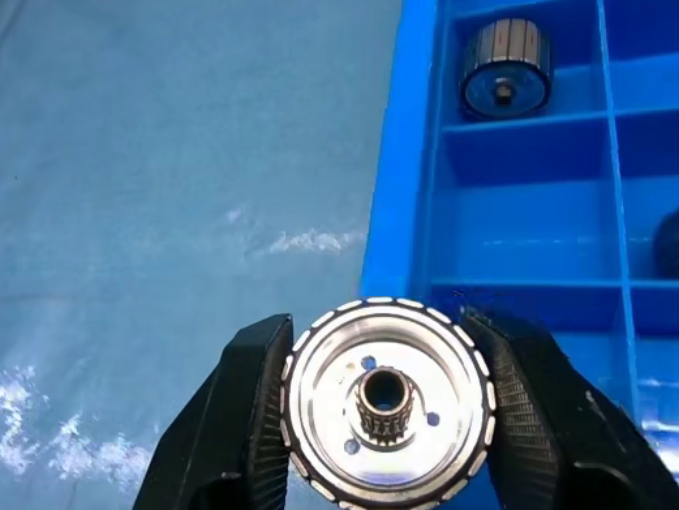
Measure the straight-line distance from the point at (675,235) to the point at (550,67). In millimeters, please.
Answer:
That's roughly 79 mm.
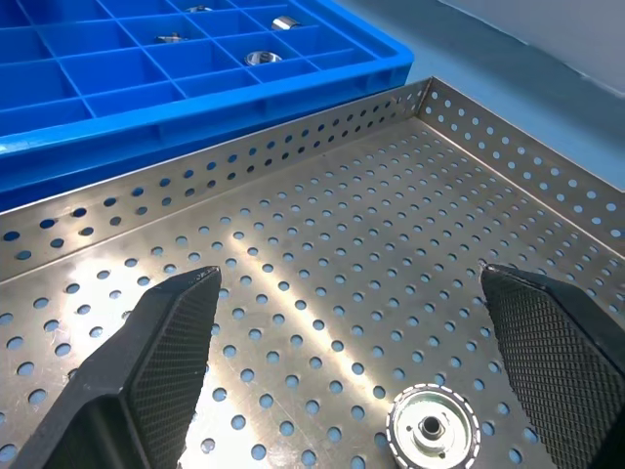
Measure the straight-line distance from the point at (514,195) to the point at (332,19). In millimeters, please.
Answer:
That's roughly 240 mm.
